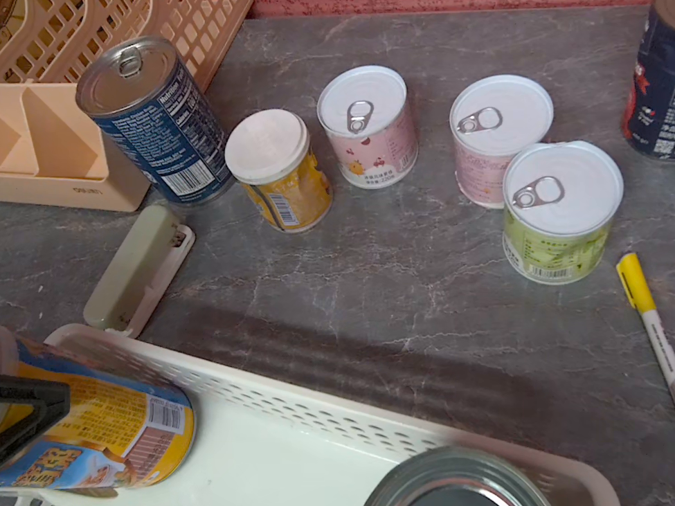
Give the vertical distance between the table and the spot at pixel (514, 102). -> 0.060 m.
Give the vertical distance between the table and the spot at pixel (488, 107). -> 0.060 m.
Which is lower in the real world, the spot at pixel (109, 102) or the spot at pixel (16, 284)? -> The spot at pixel (16, 284).
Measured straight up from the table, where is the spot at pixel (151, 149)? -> 0.073 m.
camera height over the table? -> 0.313 m.
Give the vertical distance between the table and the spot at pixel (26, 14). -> 0.094 m.
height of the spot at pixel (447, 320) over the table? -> 0.000 m.
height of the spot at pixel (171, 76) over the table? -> 0.107 m.
